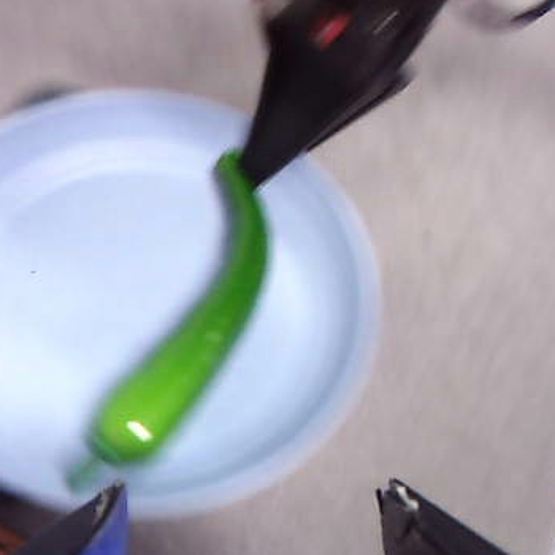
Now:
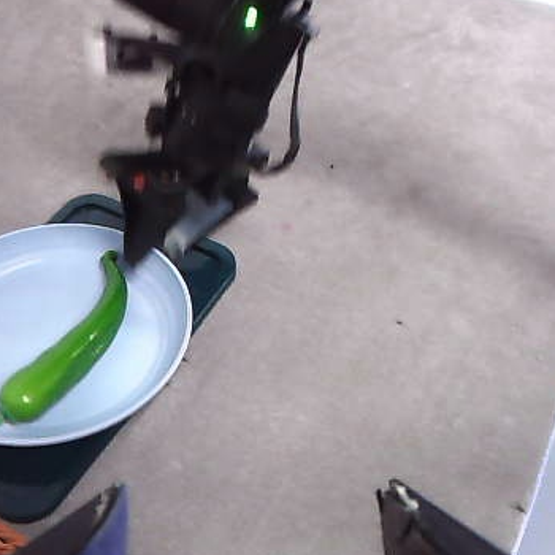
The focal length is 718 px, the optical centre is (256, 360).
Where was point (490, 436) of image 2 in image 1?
[536, 374]
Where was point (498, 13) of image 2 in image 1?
out of view
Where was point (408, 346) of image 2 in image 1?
[437, 269]
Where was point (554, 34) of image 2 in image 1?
out of view
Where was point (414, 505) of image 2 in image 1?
on the gripper
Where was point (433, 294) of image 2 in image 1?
[464, 204]
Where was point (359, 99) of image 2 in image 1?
out of view
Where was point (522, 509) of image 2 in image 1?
out of view
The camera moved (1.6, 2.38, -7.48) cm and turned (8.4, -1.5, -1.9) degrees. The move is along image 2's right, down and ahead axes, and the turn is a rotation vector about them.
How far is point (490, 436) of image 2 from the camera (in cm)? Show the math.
In image 1: (536, 374)
Lens distortion: small
Corrected for the turn = (536, 374) rotated by (-8.4, 1.5, 1.9) degrees = (560, 491)
Shift in x = 560 - 490 = 70 px
Pixels from centre = 560 - 256 = 304 px
Depth = (focal length × move right - pixels from centre × move ahead) / shift = (718 × 1.6 - 304 × (-7.48)) / 70 = (1148.8 - (-2273.92)) / 70 = 3422.72 / 70 = 48.9 cm
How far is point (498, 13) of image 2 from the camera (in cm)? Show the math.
In image 1: out of view, so can't triangulate
Estimated depth ≈ 81.4 cm
